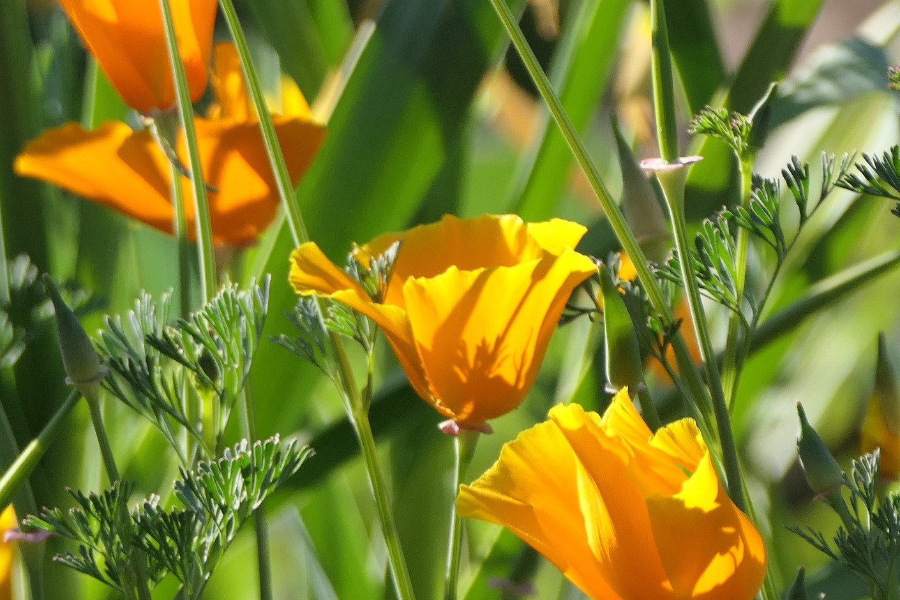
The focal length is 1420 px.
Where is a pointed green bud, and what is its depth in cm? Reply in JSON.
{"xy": [639, 200], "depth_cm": 23.1}
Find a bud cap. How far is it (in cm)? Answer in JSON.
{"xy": [816, 459], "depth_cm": 20.7}
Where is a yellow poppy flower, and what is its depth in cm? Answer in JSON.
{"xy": [149, 168], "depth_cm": 27.4}
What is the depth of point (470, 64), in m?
0.310
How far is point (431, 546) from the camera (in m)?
0.359
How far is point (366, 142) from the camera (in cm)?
30.2
